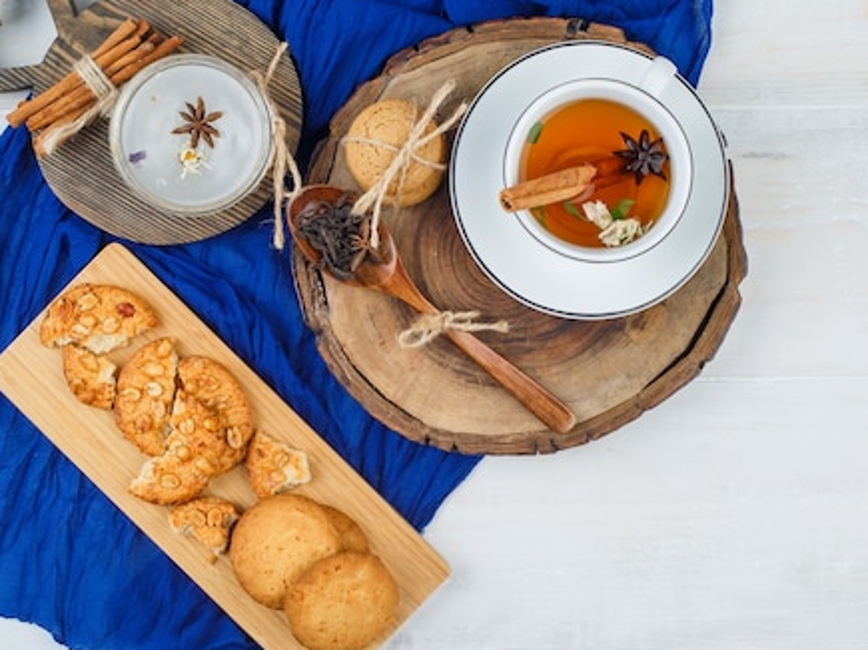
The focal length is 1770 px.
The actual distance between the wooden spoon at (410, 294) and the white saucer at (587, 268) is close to 3.7 in.
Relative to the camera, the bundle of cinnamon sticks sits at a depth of 37.7 in.
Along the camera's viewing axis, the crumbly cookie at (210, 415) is 38.1 in out.
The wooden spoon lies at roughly 36.2 in from the camera.
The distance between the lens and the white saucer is 35.6 in.
